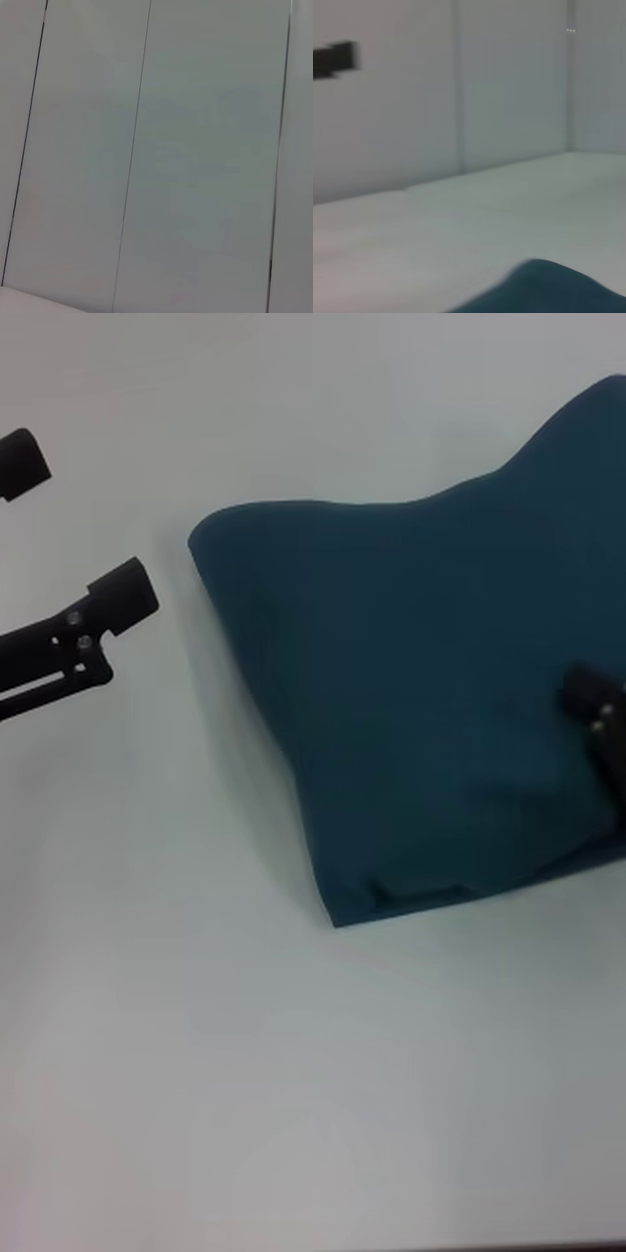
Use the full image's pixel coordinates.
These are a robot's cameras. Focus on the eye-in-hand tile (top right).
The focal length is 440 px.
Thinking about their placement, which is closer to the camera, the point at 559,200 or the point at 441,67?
the point at 559,200

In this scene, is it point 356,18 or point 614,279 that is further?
point 356,18

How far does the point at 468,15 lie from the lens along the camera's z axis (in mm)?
1024

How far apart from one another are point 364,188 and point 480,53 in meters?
0.412

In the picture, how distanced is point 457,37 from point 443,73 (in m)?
0.087

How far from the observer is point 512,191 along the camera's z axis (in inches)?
32.47

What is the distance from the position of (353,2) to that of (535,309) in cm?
70.6

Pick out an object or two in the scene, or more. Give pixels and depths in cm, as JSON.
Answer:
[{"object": "shirt", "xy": [570, 304], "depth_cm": 33.0}, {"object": "white wall", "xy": [504, 76], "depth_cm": 111.5}]

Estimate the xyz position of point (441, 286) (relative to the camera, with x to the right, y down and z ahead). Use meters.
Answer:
(-0.026, 0.123, 0.424)

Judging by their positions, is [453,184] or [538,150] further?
[538,150]

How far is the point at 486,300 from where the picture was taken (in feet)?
1.249

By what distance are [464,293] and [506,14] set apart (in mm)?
837

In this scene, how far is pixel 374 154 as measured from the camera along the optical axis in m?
0.931

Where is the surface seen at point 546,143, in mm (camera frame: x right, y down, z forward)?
(217, -37, 1239)

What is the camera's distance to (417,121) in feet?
3.220

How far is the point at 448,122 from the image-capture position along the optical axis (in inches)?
40.59

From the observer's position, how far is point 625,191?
0.765 meters

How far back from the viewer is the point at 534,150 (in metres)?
1.212
